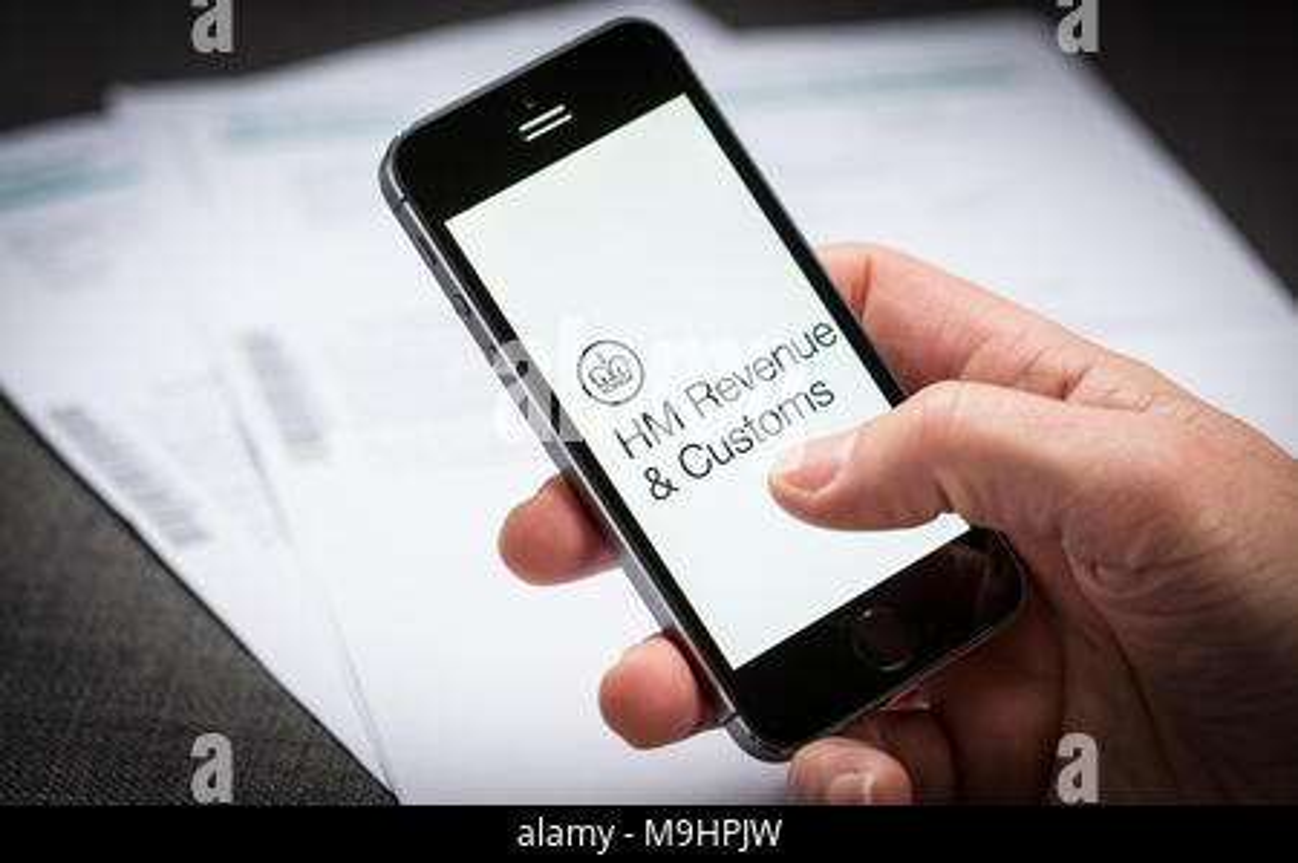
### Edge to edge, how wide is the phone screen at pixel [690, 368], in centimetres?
5

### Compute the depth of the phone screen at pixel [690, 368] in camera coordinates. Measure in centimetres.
32

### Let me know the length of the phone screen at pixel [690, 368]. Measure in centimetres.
9

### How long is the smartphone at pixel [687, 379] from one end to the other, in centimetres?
12

